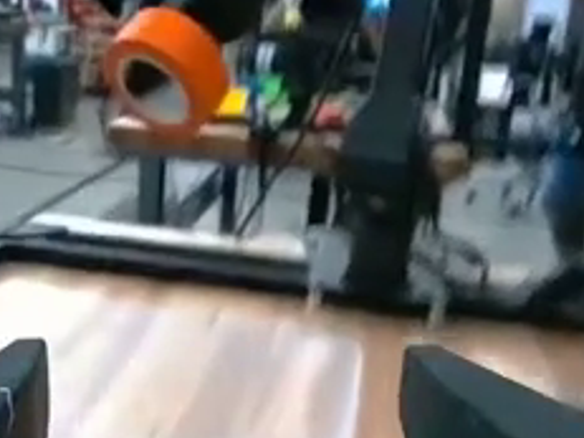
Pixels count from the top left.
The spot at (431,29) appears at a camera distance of 72.7 centimeters.
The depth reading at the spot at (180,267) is 81.9 centimeters.
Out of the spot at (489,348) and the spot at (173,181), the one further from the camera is the spot at (173,181).
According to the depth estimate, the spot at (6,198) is 418.5 centimeters from the camera.
